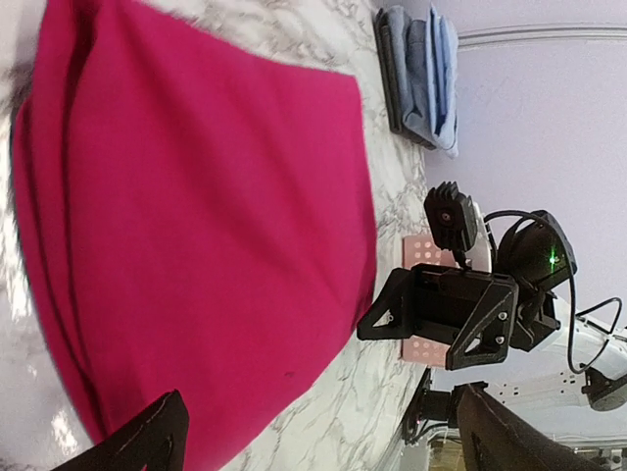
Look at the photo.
(1) Is the red garment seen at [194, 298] beyond where the jaws end up after a 0.076 m advance along their pointing direction?
Solution: No
(2) Please state the horizontal and vertical adjustment that aligns the gripper's axis with the red garment. Round it.
Solution: Left by 0.06 m, up by 0.01 m
